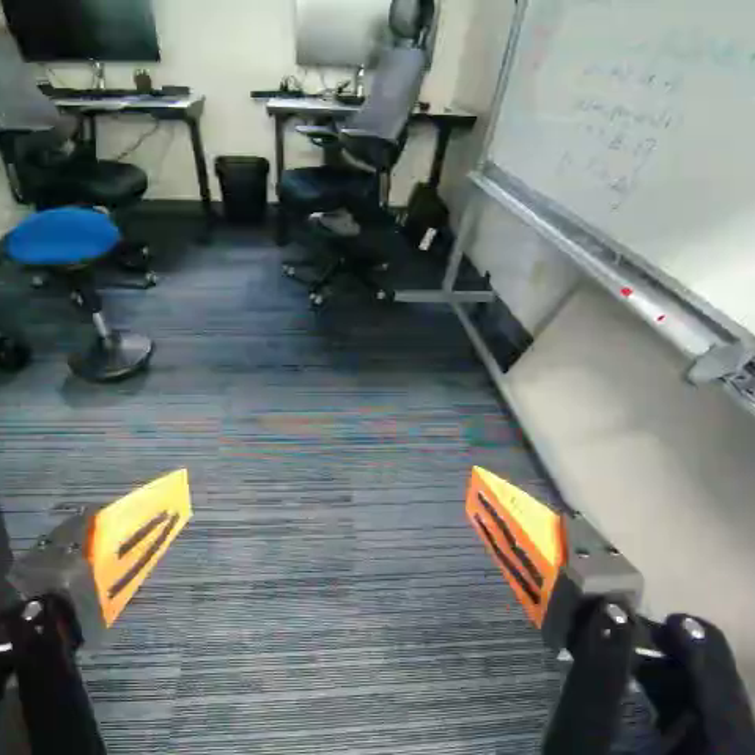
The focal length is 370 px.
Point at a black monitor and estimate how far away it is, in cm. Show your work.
Location: (54, 30)
Endpoints: (11, 30), (154, 30)
Apparent span = 154 − 11 = 143 px
Physical span ≈ 80.8 cm
Depth = focal length × physical span / apparent span = 370 × 80.8 / 143 = 209.1 cm
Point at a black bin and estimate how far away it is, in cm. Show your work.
Location: (239, 173)
Endpoints: (222, 189), (266, 189)
Apparent span = 266 − 222 = 44 px
Physical span ≈ 30.2 cm
Depth = focal length × physical span / apparent span = 370 × 30.2 / 44 = 254.0 cm
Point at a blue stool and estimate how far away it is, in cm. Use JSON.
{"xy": [65, 239], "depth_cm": 114.8}
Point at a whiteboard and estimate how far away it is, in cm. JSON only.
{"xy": [656, 117], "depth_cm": 76.9}
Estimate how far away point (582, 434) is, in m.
1.146
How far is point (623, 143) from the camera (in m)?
0.859
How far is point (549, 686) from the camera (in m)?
0.840
